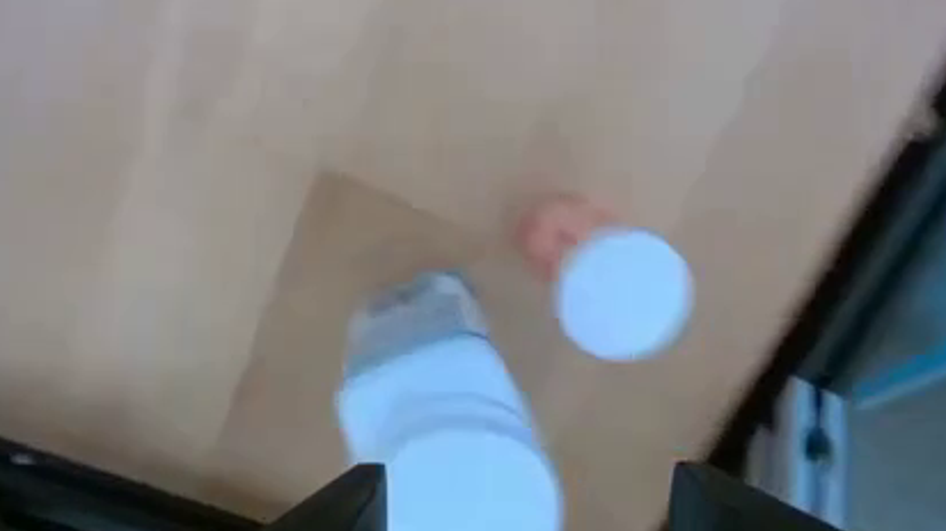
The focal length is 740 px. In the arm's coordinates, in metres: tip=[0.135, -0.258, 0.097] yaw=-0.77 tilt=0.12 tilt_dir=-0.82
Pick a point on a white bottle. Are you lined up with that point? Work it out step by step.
White bottle: pixel (445, 442)
Where the gripper would land: (496, 429)
Gap right in the picture: about -0.009 m
Gap up in the picture: about -0.002 m
Picture right, in the arm's axes = (cos(yaw), sin(yaw)) = (cos(-0.77), sin(-0.77)) = (0.718, -0.696)
Picture up, in the arm's axes = (-sin(yaw), cos(yaw)) = (0.696, 0.718)
Move = gap right * picture right + gap up * picture up = -0.009 * (0.718, -0.696) + (-0.002) * (0.696, 0.718) = (-0.008, 0.005) m
Goal = tip + move = (0.135, -0.258) + (-0.008, 0.005) = (0.127, -0.253) m
Length of the move = sqrt((-0.008)^2 + 0.005^2) = 0.009 m
Lined up (within 0.02 m)? 0.009 < 0.02, so yes
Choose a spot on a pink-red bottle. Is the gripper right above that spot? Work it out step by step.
Pink-red bottle: pixel (598, 284)
Where the gripper would land: (496, 429)
Gap right in the picture: about 0.023 m
Gap up in the picture: about 0.021 m
Picture right, in the arm's axes = (cos(yaw), sin(yaw)) = (cos(-0.77), sin(-0.77)) = (0.718, -0.696)
Picture up, in the arm's axes = (-sin(yaw), cos(yaw)) = (0.696, 0.718)
Move = gap right * picture right + gap up * picture up = 0.023 * (0.718, -0.696) + 0.021 * (0.696, 0.718) = (0.031, -0.001) m
Goal = tip + move = (0.135, -0.258) + (0.031, -0.001) = (0.166, -0.259) m
Length of the move = sqrt(0.031^2 + (-0.001)^2) = 0.031 m
Lined up (within 0.02 m)? 0.031 >= 0.02, so no
